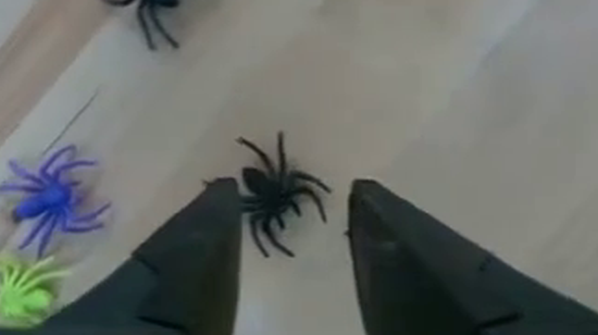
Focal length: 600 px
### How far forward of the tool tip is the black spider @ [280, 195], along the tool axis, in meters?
0.054 m

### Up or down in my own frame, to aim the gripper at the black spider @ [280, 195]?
down

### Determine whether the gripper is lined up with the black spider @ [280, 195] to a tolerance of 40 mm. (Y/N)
Y

